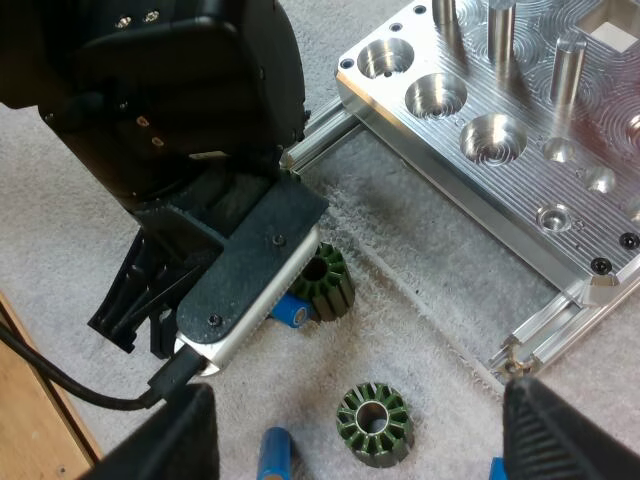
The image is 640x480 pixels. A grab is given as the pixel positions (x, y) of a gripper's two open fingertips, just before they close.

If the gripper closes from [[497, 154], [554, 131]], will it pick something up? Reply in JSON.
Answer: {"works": false, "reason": "misses"}

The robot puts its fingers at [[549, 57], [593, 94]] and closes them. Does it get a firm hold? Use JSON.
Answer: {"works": true}

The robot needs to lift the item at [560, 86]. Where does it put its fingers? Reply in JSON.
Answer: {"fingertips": [[539, 90], [592, 67]]}

